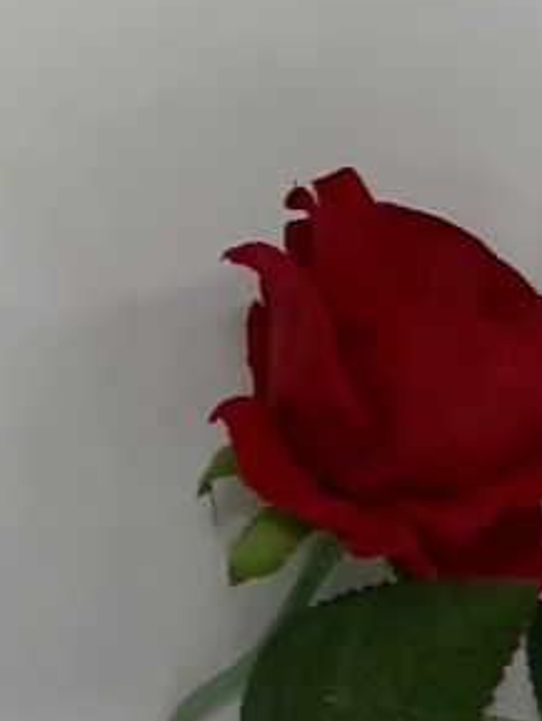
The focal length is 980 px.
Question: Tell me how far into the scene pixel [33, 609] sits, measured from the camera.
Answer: 222 mm

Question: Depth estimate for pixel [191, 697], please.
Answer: 228 mm

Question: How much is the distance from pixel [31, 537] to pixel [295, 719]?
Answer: 69 mm

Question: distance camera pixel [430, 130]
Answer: 260 mm

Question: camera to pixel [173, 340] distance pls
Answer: 237 mm

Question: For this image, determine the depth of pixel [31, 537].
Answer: 224 mm

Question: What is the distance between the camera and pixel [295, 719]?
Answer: 196 mm

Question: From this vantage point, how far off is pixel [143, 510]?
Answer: 230 mm

